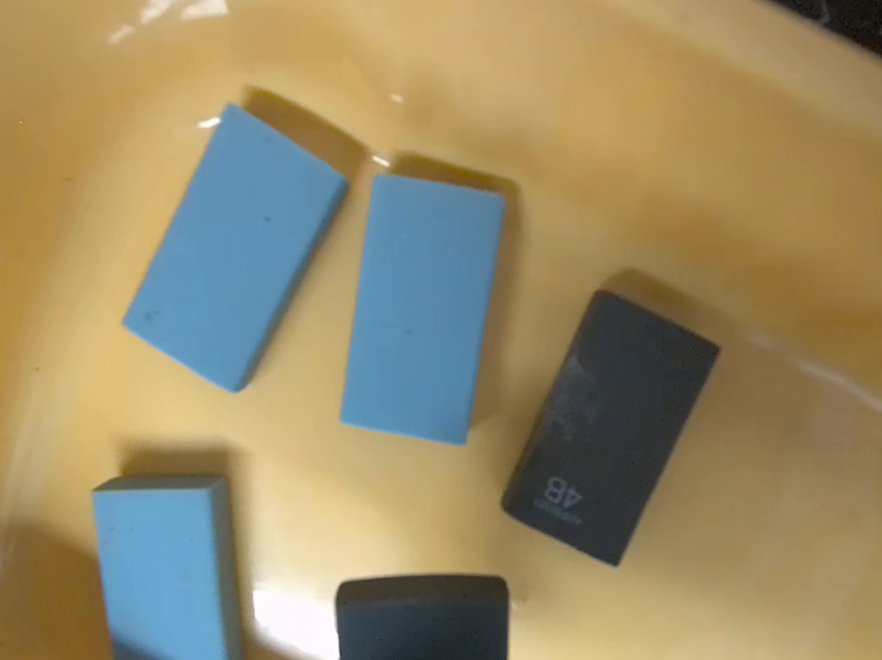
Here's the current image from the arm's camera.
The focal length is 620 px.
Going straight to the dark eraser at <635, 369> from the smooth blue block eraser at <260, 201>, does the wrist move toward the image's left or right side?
right
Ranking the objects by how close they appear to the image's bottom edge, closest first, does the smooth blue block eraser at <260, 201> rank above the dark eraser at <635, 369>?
no
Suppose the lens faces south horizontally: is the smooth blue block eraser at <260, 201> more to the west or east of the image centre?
east
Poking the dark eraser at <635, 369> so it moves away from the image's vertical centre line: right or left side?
left
